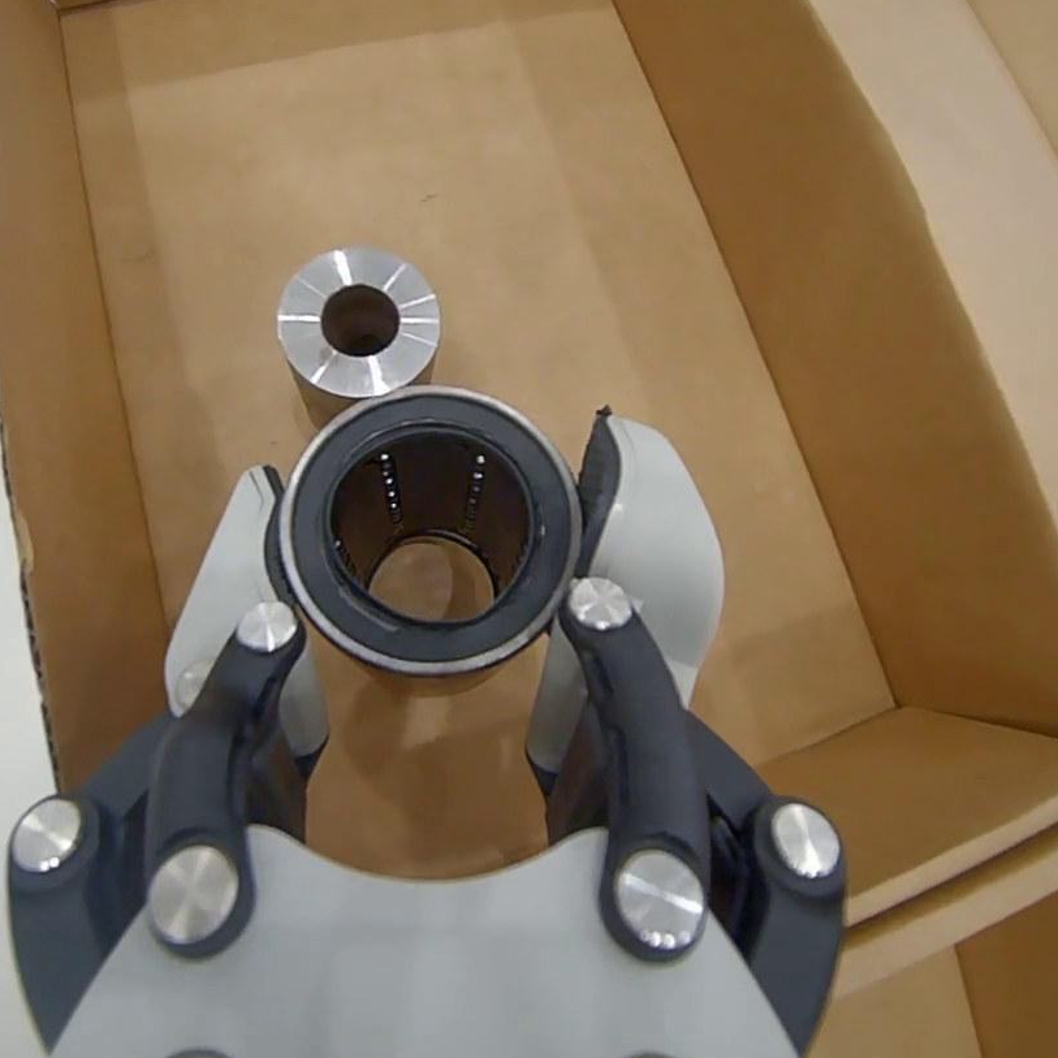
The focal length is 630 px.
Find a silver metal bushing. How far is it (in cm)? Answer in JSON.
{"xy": [359, 332], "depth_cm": 15.3}
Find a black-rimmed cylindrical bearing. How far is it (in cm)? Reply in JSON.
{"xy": [430, 549], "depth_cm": 18.1}
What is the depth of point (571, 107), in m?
0.218
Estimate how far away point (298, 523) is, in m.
0.105
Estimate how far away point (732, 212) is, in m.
0.201
